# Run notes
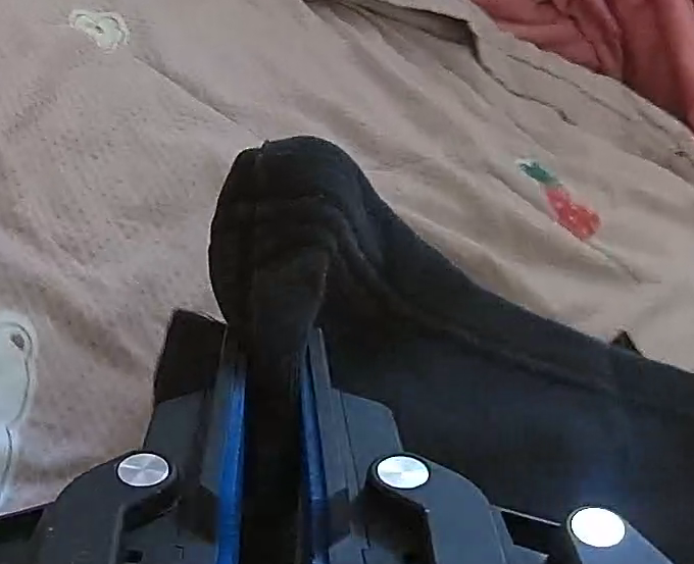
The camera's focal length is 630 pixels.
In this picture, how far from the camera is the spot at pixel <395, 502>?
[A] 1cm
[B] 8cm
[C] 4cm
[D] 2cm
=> B
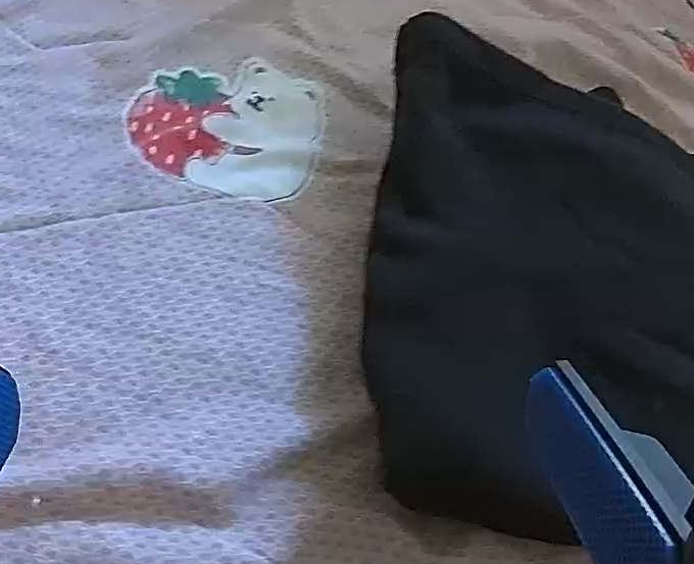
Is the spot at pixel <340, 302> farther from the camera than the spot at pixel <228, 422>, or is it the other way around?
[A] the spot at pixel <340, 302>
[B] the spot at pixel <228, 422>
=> A
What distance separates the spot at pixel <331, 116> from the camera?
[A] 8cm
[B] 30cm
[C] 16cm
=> B
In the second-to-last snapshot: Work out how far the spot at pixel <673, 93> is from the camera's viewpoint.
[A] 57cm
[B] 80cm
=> A
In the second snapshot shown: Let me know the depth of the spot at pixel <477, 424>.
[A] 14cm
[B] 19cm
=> B
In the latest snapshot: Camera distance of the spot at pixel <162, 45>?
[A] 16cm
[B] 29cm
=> B
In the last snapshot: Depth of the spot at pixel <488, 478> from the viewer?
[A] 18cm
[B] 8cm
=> A
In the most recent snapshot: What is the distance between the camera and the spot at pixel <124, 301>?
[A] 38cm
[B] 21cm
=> B
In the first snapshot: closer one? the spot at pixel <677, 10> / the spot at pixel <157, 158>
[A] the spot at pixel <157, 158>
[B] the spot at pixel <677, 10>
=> A
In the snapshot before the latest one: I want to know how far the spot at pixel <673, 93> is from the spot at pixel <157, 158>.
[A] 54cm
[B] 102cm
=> A
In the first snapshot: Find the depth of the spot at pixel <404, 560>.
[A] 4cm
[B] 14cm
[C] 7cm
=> C
